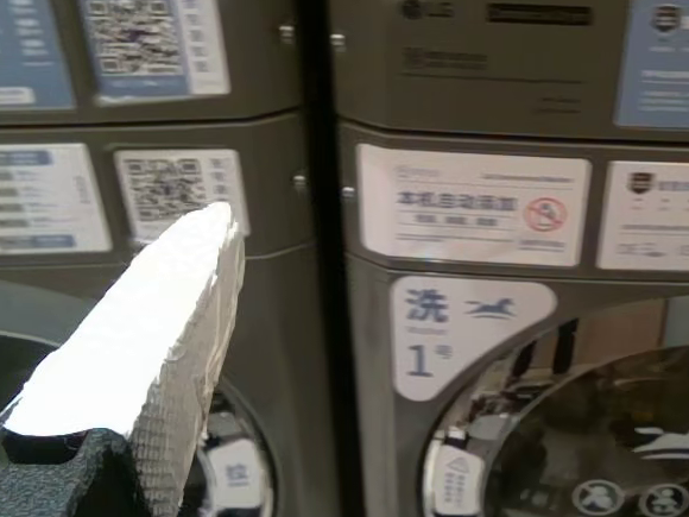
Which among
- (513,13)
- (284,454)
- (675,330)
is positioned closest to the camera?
(513,13)

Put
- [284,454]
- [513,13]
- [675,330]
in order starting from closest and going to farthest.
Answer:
[513,13] → [675,330] → [284,454]

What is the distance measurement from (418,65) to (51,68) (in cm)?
28.5

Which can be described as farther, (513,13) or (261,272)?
(261,272)

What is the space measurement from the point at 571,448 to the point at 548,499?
0.081 metres

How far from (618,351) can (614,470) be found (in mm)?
172

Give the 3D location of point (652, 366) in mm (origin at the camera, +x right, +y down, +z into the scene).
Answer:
(306, 107, 736)

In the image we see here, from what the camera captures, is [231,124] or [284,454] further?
[284,454]

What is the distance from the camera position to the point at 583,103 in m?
0.586

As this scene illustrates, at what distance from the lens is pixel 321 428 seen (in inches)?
34.76

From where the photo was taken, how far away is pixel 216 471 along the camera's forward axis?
892mm

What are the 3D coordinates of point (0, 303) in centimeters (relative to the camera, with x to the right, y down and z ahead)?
(-31.4, 4.2, 78.6)

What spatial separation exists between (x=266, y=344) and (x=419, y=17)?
1.205ft

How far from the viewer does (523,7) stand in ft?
1.824

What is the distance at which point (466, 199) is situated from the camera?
2.143 ft

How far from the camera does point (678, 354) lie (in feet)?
2.376

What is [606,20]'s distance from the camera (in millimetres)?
549

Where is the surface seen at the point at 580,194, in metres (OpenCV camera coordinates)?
(0.198, -0.053, 0.629)

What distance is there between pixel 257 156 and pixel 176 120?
2.77 inches

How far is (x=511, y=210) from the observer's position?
650 millimetres

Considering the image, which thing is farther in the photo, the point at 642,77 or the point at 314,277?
the point at 314,277

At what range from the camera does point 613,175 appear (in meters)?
0.614

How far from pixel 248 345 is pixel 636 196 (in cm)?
40.1
